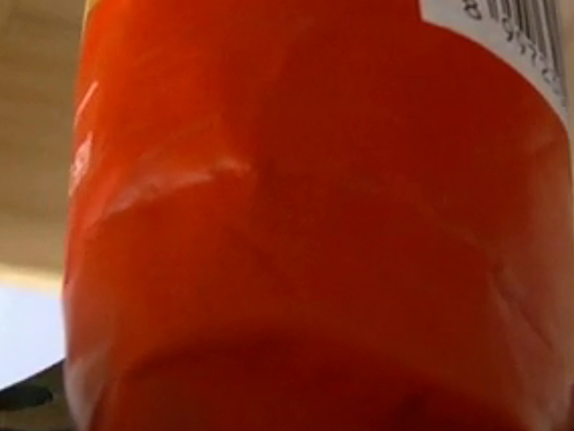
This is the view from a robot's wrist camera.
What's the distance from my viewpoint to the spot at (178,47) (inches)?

2.9in

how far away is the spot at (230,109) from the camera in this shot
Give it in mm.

70mm

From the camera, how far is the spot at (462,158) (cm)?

7.2cm

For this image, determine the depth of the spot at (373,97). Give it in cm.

7.1cm

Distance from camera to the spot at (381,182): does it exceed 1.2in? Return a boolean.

True

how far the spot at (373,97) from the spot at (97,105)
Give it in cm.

2.8cm

